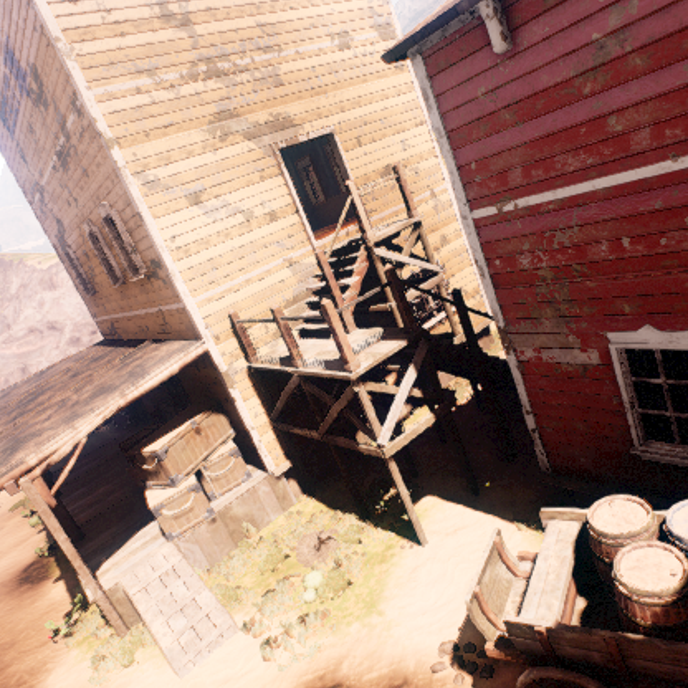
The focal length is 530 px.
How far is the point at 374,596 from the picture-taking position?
8307mm

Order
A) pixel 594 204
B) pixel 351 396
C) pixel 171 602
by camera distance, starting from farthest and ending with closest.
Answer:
1. pixel 171 602
2. pixel 351 396
3. pixel 594 204

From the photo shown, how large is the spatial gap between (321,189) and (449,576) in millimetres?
14133

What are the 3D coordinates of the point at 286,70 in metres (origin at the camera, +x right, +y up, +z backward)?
(-1.22, 5.97, -11.73)

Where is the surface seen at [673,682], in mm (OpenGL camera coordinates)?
(2852, -2922, -4401)

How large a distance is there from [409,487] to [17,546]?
12.4 m

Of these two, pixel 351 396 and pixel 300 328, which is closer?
pixel 351 396

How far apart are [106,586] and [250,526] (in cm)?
277

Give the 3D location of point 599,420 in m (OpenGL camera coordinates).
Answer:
(3.28, -0.99, -6.62)

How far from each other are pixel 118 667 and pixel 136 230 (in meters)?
7.96

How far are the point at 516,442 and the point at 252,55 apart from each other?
9.77 meters

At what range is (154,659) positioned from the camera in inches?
355

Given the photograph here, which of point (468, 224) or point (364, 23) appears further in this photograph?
point (364, 23)

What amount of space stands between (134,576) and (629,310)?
371 inches

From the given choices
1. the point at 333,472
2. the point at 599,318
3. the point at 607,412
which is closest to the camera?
the point at 599,318

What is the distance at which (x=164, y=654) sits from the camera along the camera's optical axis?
870cm

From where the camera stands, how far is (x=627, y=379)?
606 centimetres

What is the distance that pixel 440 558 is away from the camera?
27.9 feet

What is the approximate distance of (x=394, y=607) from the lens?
7915 mm

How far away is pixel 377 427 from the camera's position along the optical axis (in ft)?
27.4

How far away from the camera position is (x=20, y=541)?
16.2m

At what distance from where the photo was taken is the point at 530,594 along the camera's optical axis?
529 cm
